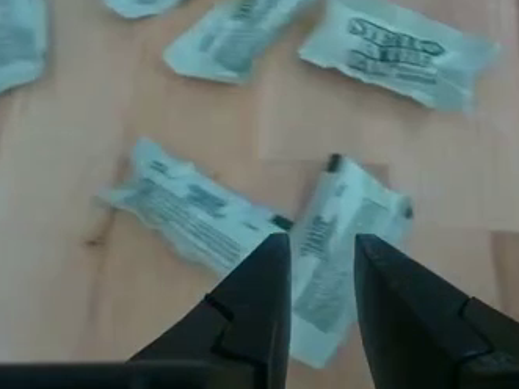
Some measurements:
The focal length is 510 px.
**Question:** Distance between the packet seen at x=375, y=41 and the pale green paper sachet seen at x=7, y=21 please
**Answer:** 13.5 centimeters or so.

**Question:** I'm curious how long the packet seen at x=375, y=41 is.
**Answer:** 5.4 centimeters or so.

